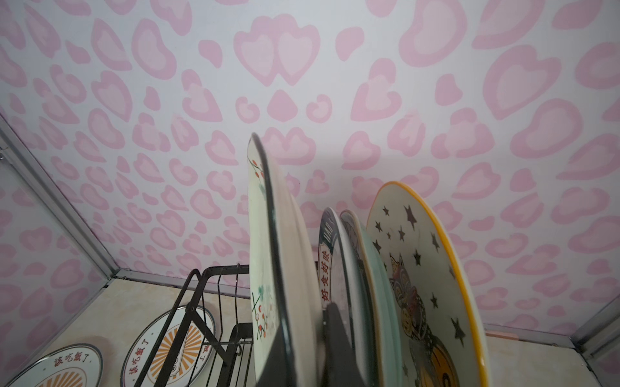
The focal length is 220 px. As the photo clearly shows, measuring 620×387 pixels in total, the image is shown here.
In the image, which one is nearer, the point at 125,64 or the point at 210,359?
the point at 125,64

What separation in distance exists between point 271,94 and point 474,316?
0.327 metres

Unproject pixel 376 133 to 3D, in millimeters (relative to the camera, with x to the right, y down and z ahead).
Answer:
(102, -86, 325)

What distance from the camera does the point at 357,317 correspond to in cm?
12.4

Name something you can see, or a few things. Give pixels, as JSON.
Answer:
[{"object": "navy-lettered plate", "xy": [330, 255]}]

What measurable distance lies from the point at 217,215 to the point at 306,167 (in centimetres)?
23.9

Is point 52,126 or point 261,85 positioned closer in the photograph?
point 261,85

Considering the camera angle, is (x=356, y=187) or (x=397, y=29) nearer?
(x=397, y=29)

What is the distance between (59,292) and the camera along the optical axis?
563 millimetres

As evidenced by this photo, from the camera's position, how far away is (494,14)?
23.6 cm

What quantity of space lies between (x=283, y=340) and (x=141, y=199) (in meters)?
0.568

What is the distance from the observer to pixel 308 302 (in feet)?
0.256

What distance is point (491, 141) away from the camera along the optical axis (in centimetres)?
29.8

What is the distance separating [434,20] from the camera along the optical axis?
24.9 centimetres

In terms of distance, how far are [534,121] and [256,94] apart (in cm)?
37.8

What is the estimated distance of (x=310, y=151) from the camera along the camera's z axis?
1.181 feet

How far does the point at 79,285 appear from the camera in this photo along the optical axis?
1.978 ft

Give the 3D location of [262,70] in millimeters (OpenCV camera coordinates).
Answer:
(-66, -169, 313)
